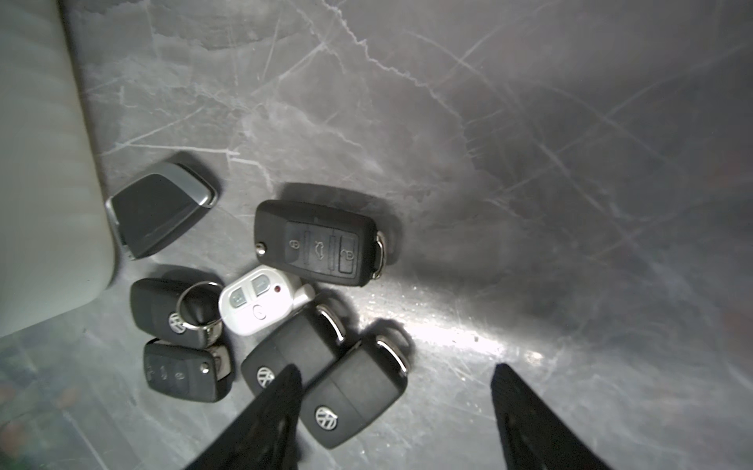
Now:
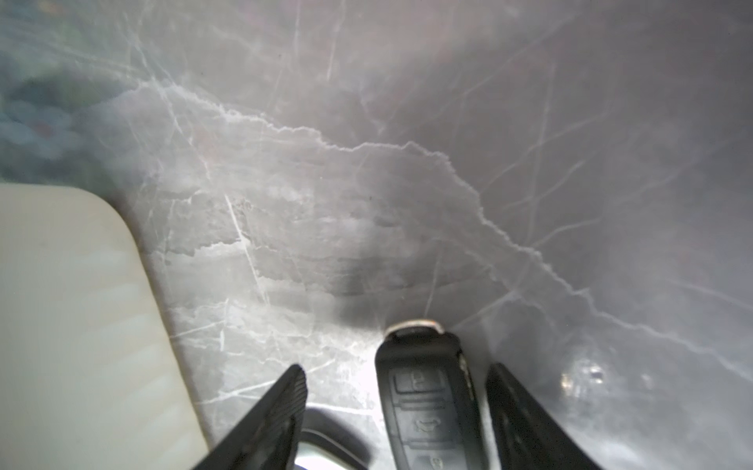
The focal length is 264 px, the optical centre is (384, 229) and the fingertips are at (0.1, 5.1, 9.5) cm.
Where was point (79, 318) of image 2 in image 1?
out of view
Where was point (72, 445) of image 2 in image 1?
out of view
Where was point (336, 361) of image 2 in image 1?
[204, 108]
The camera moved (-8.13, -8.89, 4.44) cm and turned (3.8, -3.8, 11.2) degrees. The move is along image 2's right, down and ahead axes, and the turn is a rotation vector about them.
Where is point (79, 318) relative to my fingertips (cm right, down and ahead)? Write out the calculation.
In image 1: out of view, so can't triangulate
Estimated depth ≈ 10.8 cm
Right of the camera ≈ -12.6 cm
Down from the camera ≈ 3.4 cm
Offset = (right, down, depth) − fingertips = (-12.6, 3.4, 10.8) − (0.1, 5.1, 9.5) = (-12.7, -1.7, 1.3) cm
If I closed now, would that point be between the fingertips? no
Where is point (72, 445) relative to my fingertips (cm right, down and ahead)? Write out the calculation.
In image 1: out of view, so can't triangulate
Estimated depth ≈ 9.7 cm
Right of the camera ≈ -11.4 cm
Down from the camera ≈ 7.4 cm
Offset = (right, down, depth) − fingertips = (-11.4, 7.4, 9.7) − (0.1, 5.1, 9.5) = (-11.5, 2.3, 0.2) cm
If I closed now, would that point be between the fingertips? no
